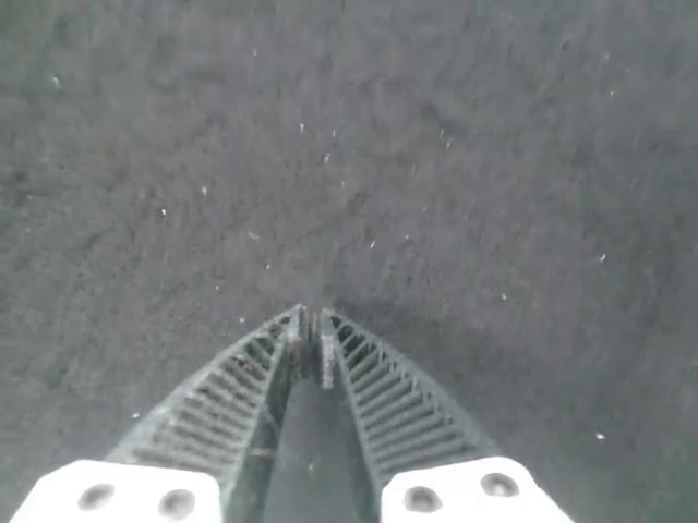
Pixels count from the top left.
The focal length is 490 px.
Length of the straight line joining the surface at (637, 57) and the surface at (552, 245) (m)? Round it. About 0.06 m
Length of the straight line joining the surface at (424, 396) and the surface at (25, 438) (m)? Round it. About 0.11 m
Length of the straight line joining the surface at (328, 252) and the surface at (578, 418) (m)? Round it. About 0.09 m
From where the camera is, is the surface at (424, 396) the more distant one compared to the surface at (578, 418)? (Y/N) N
Please report the distance between the lens and the surface at (156, 61). In m, please. Round it. About 0.15 m
Depth reading at the surface at (25, 438) (m)? Round it. About 0.14 m
Guess how far the surface at (328, 252) is from the lens. In m, please. Round it. About 0.14 m
